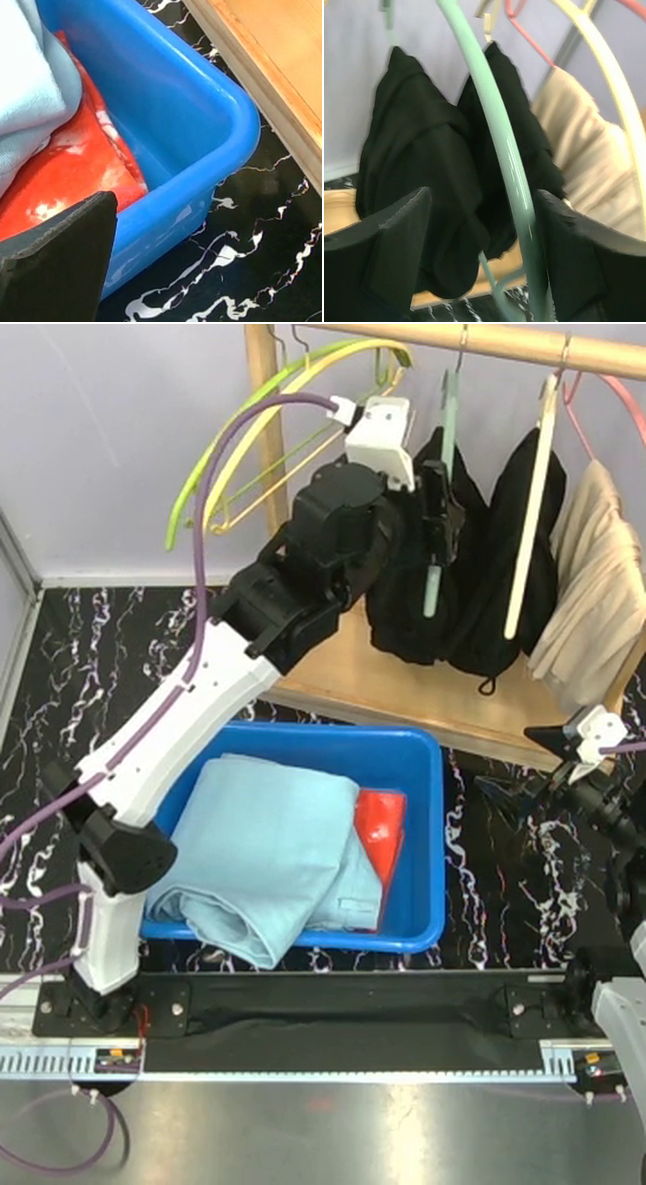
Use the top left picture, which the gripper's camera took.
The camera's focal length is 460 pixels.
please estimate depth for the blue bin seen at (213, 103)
approx. 306mm
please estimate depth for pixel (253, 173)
approx. 409mm
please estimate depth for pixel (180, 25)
approx. 534mm
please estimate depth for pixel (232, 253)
approx. 368mm
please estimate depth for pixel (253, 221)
approx. 382mm
